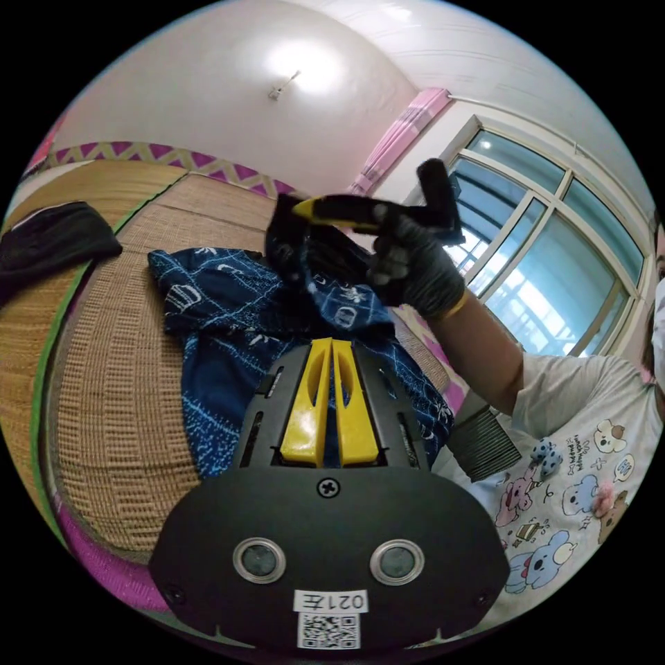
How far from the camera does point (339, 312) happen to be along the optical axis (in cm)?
58.1

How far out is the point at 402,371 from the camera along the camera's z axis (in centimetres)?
54.2

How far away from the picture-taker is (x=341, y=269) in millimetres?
777

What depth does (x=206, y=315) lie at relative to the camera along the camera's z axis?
278 millimetres

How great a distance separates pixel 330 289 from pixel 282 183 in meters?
2.19

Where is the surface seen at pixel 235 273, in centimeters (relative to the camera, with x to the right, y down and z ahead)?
(-24.9, -16.3, 43.4)

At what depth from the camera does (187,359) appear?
22.0 centimetres

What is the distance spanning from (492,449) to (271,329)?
172.2cm

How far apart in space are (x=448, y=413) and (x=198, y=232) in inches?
39.90

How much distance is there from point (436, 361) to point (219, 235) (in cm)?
101.5

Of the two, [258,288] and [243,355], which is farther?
[258,288]

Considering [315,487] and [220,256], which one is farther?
[220,256]

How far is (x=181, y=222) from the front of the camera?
1.537ft

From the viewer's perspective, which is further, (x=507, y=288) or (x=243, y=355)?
(x=507, y=288)

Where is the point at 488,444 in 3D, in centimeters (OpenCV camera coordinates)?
(118.0, 81.0, 108.9)

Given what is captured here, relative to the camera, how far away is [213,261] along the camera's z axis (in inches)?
16.21

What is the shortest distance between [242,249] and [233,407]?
550 millimetres

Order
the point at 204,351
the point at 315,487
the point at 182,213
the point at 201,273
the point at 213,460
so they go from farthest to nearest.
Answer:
the point at 182,213, the point at 201,273, the point at 204,351, the point at 213,460, the point at 315,487

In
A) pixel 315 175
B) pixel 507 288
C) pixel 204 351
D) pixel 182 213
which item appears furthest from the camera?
pixel 315 175

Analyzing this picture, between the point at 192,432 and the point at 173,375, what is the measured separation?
0.09 meters

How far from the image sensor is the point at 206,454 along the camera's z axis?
163mm

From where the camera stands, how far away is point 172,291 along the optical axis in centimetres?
24.8

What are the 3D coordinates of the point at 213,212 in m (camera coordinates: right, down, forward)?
(-0.561, -0.579, 0.679)
